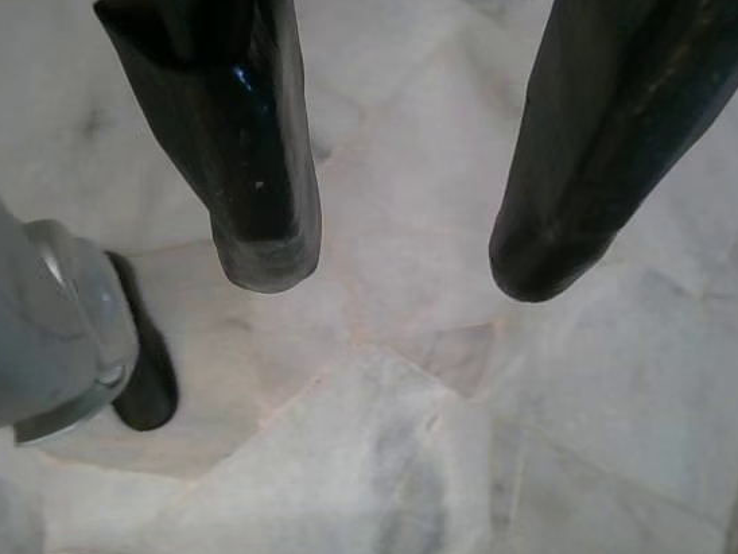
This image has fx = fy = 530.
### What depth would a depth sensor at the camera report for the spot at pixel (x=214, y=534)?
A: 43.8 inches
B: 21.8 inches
B: 21.8 inches

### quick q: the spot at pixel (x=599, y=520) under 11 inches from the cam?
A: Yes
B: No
B: No

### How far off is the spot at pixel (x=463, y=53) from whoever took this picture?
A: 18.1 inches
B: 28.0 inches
B: 28.0 inches

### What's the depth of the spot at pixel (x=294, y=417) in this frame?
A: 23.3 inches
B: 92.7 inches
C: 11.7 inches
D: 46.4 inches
A: 23.3 inches

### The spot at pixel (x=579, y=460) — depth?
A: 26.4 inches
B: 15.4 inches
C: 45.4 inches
A: 26.4 inches

